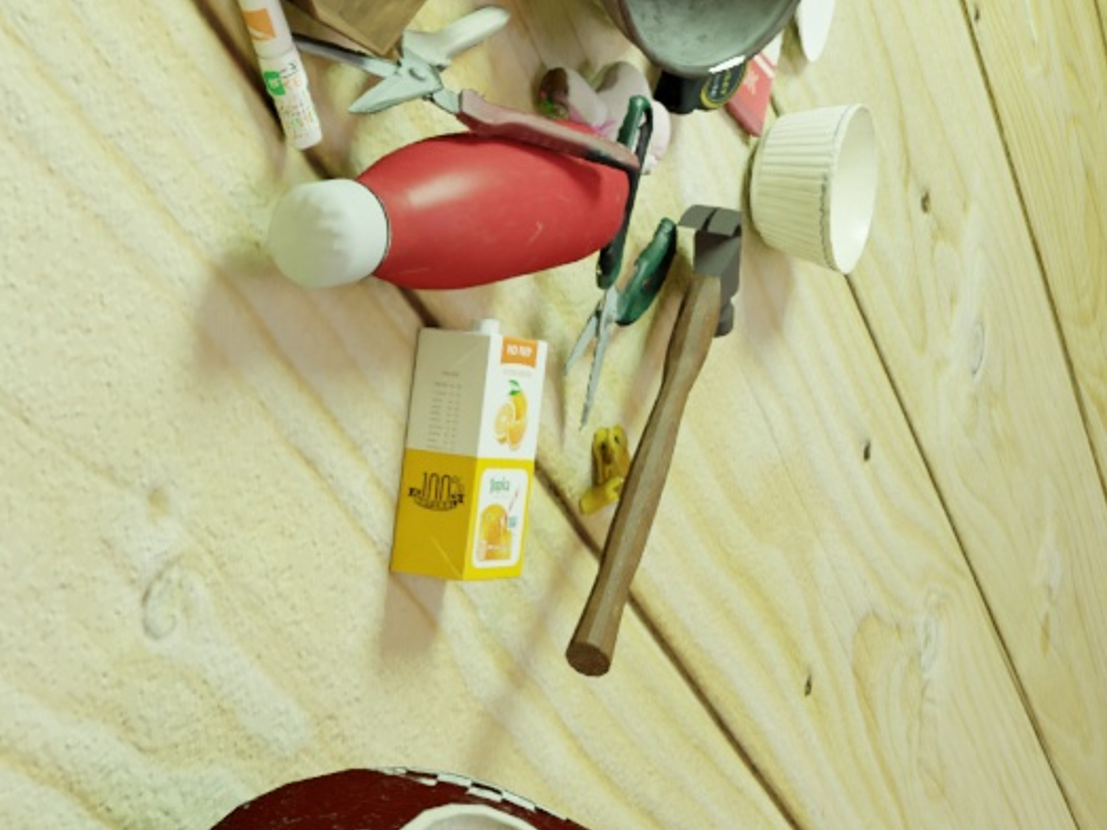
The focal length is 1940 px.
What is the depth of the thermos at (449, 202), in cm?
88.4
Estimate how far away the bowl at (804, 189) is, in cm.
131.5
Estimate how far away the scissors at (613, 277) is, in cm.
107.4
